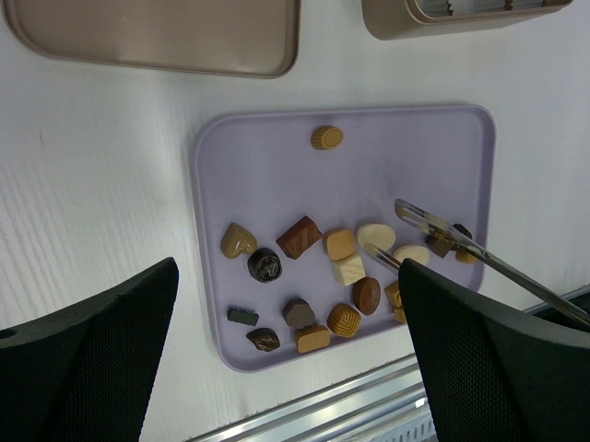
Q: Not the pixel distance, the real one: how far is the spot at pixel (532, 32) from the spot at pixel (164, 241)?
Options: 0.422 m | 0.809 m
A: 0.422 m
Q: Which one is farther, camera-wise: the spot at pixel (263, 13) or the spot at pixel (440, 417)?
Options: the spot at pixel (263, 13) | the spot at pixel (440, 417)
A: the spot at pixel (263, 13)
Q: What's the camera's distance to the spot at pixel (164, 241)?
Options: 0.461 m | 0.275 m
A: 0.275 m
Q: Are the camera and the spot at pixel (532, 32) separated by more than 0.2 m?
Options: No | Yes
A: Yes
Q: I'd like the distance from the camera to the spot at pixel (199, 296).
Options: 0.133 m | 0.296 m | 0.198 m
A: 0.296 m
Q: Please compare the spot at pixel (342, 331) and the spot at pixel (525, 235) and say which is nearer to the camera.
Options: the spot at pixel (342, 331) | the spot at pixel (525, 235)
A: the spot at pixel (342, 331)
